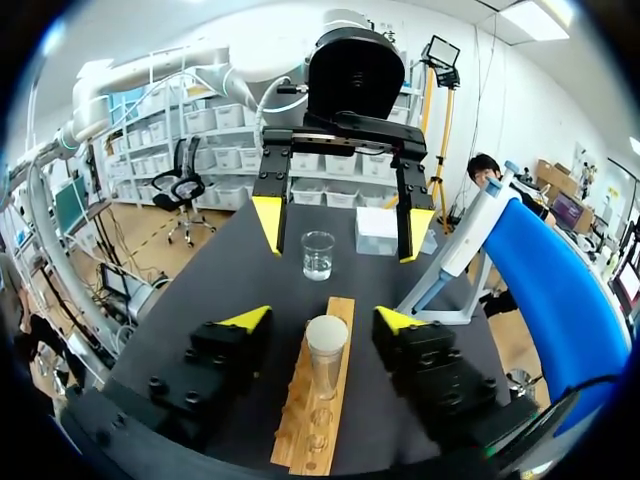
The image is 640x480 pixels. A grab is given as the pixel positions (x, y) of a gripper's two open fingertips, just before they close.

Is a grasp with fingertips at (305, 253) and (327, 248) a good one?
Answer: No

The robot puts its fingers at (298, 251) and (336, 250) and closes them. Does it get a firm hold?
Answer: Yes

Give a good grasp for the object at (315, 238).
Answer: [[296, 252], [339, 253]]

